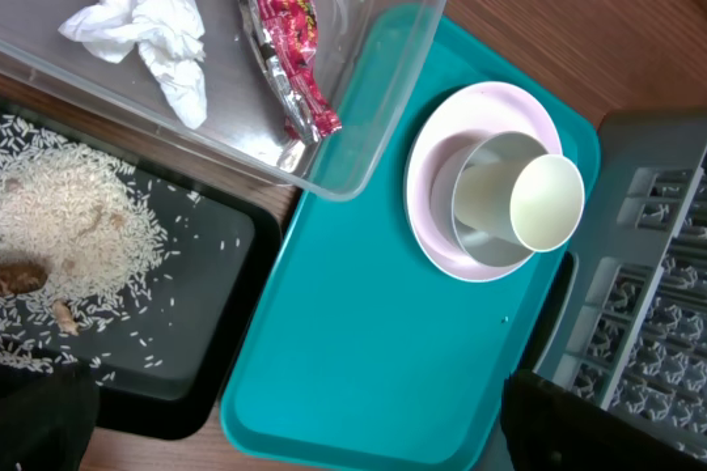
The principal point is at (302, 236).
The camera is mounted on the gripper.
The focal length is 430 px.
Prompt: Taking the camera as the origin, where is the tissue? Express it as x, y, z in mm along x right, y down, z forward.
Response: (-83, -123, 246)

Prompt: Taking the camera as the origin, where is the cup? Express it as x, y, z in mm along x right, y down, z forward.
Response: (163, -34, 317)

